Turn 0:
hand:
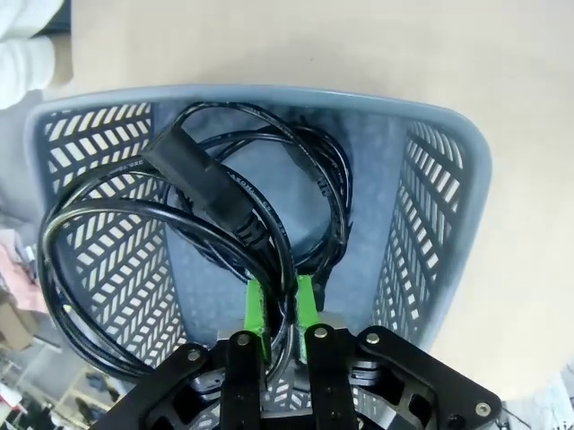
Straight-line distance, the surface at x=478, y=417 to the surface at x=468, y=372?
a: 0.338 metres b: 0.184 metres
a
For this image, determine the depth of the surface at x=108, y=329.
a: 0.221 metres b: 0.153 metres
a
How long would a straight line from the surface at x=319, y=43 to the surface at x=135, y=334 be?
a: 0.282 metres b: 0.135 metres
a
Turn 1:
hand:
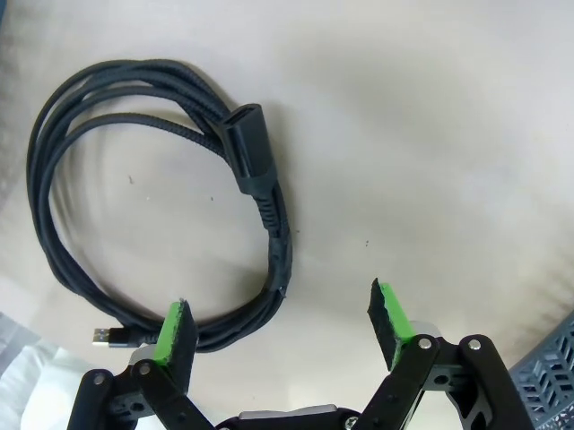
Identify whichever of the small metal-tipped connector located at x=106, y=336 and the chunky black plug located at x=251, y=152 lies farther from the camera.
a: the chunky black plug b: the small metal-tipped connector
b
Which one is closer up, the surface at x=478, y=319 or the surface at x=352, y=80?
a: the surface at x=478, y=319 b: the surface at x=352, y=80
b
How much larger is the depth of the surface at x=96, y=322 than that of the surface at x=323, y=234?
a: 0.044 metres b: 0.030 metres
a
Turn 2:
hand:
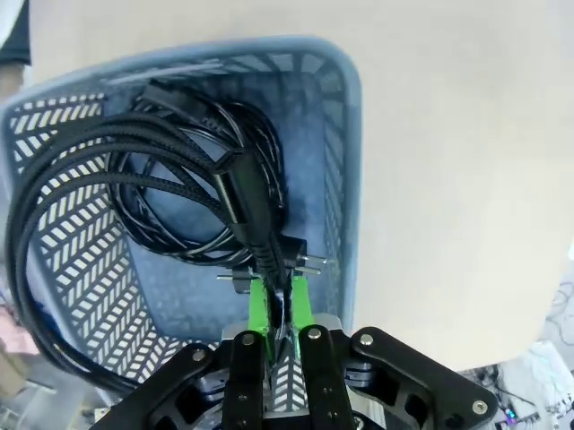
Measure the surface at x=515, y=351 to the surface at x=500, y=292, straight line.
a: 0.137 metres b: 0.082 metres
a
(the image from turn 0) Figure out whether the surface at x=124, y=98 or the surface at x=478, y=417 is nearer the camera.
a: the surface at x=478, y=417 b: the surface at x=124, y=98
a
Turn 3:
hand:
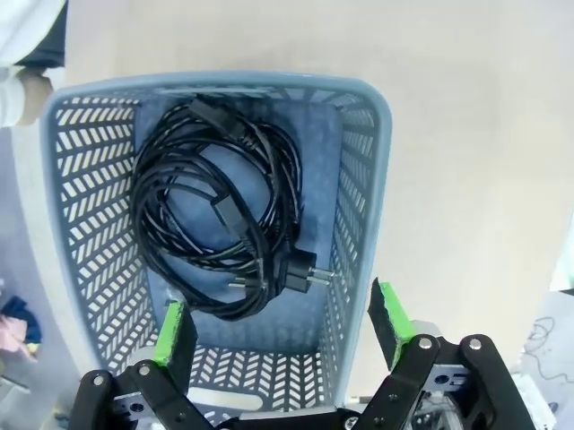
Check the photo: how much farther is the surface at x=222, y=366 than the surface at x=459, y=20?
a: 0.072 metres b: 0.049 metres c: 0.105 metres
c
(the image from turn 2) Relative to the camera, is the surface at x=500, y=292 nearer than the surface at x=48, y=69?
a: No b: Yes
a
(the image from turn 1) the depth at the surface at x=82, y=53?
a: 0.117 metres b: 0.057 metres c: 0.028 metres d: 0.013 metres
a
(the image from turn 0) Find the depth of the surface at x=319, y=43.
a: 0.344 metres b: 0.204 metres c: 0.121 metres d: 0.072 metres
b
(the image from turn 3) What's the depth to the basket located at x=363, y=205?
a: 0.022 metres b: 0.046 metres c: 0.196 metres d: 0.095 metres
c
